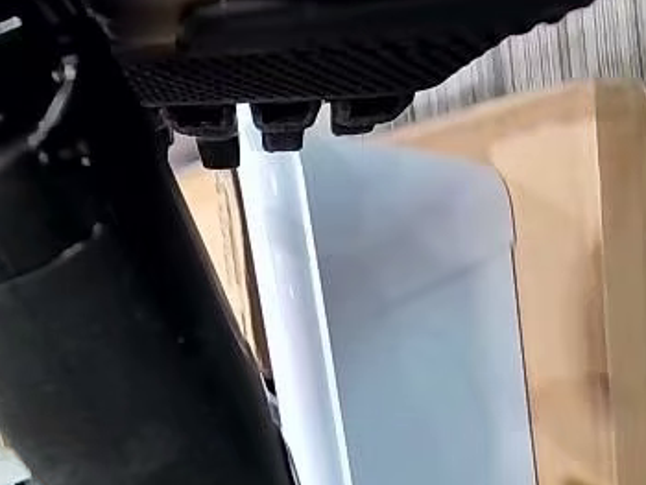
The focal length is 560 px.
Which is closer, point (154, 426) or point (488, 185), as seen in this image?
point (154, 426)

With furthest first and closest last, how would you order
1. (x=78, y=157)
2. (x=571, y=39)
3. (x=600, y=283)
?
(x=571, y=39) > (x=600, y=283) > (x=78, y=157)

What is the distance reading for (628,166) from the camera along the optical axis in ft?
1.647

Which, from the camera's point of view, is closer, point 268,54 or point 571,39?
point 268,54

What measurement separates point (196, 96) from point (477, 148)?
46.8 centimetres

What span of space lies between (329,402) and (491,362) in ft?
0.719

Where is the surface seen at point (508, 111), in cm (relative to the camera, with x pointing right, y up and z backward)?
(14.6, 10.4, -50.3)

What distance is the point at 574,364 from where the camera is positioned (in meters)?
0.479

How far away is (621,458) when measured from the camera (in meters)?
0.470

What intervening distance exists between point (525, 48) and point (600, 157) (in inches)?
9.54

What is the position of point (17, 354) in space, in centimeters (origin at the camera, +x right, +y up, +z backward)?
(-3.3, -1.2, -5.6)

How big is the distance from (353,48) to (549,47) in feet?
2.128

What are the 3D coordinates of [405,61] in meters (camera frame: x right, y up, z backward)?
(0.009, 0.021, -0.070)

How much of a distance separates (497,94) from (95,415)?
0.687 m

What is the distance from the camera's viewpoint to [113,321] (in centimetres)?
5.8

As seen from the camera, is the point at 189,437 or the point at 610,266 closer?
the point at 189,437

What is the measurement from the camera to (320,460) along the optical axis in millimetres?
266

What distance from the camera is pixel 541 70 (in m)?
0.653

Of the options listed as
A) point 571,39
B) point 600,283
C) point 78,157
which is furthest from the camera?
point 571,39

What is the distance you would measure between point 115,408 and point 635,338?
0.521 m

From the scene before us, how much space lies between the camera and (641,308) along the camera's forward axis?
0.509 metres

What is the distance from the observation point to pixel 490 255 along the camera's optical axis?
1.539 feet

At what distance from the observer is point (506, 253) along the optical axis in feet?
1.622
